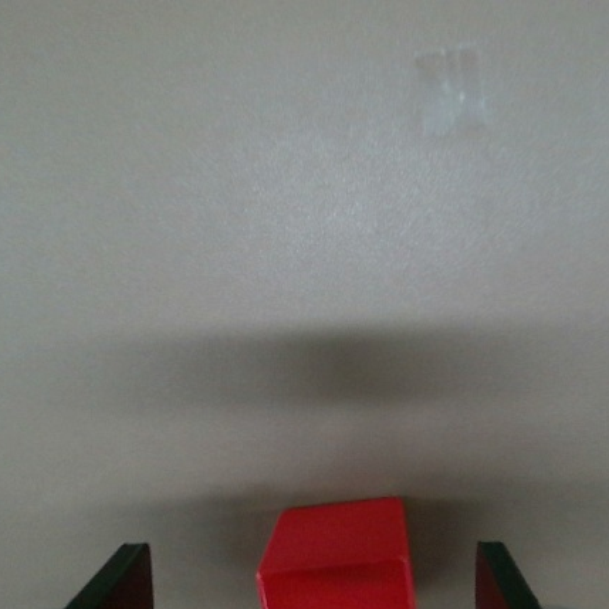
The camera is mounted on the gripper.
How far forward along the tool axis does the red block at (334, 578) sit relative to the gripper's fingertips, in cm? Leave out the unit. 1.0
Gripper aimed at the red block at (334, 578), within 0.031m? yes
